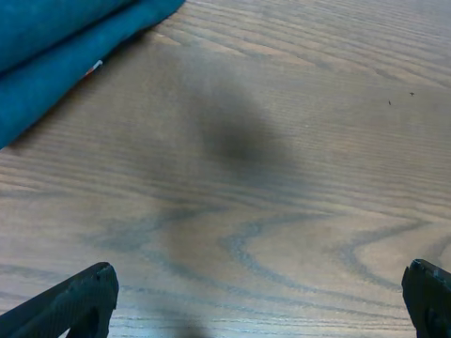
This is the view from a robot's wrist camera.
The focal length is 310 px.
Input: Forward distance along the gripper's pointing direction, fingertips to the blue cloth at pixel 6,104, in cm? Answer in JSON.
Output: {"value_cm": 15.4}
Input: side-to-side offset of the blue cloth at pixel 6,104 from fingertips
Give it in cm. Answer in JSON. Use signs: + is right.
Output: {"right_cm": -19.2}
